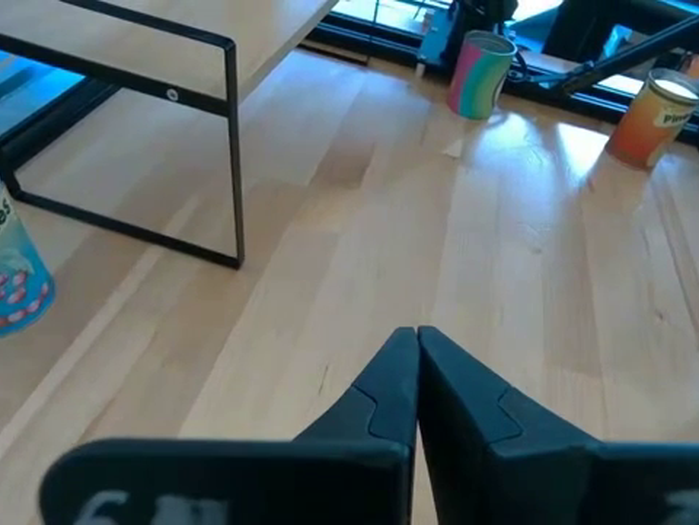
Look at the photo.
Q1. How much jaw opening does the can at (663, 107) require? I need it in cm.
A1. ~6.4 centimetres

